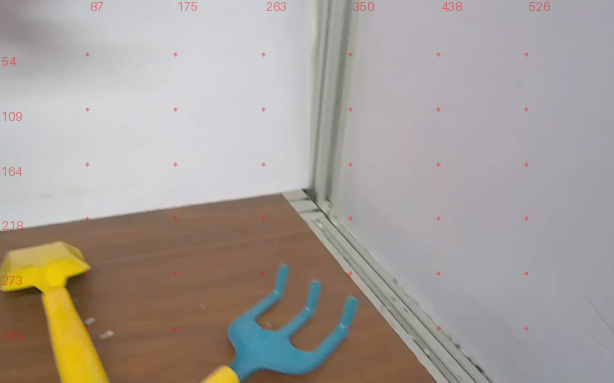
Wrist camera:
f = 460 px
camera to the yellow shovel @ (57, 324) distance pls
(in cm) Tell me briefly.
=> About 30.3 centimeters from the camera.
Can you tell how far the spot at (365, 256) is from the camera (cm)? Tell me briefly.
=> The depth is 48.8 centimeters.
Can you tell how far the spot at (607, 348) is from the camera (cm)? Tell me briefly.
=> It's about 29.2 centimeters away.
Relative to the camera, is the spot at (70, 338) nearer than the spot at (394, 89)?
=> yep
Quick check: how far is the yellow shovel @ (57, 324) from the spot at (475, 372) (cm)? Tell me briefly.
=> They're about 31.2 centimeters apart.
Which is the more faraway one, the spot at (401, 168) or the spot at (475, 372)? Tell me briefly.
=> That would be the spot at (401, 168).
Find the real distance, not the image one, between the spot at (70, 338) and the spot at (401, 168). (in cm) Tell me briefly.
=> It's about 31.4 centimeters.
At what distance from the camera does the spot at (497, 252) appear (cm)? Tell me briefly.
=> 35.8 centimeters.
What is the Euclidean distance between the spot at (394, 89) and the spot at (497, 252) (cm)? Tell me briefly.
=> Close to 16.7 centimeters.
